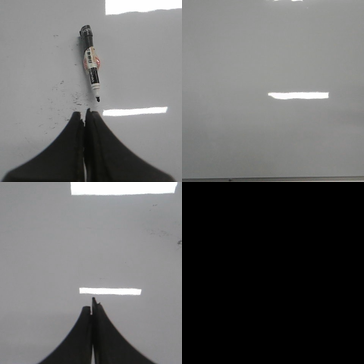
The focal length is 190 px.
- Along the viewing direction, how far away is the whiteboard near (x=8, y=54)?
Options: 36 cm | 53 cm
- 36 cm
- What's the straight distance from the spot at (x=178, y=137) over to the spot at (x=73, y=145)?
Options: 56 cm | 106 cm | 30 cm
- 30 cm
- If I'm looking through this camera, how far away is the black marker near (x=92, y=71)?
Options: 22 cm | 14 cm | 32 cm
- 32 cm
- Which is further off, the spot at (x=15, y=86) or the spot at (x=73, y=145)?
Options: the spot at (x=73, y=145) | the spot at (x=15, y=86)
- the spot at (x=15, y=86)
- What's the camera's distance to the spot at (x=7, y=120)?
Options: 34 cm | 18 cm | 9 cm
- 34 cm
- Report the point-to-point distance between the whiteboard near (x=8, y=54) and the black marker near (x=92, y=71).
Options: 4 cm | 16 cm | 8 cm | 2 cm
- 16 cm
- Could you estimate how far the spot at (x=151, y=108) is from the camera?
Options: 34 cm | 54 cm | 21 cm | 13 cm
- 34 cm
- From where this photo was taken, how far away is the spot at (x=22, y=57)?
Options: 23 cm | 35 cm
- 35 cm
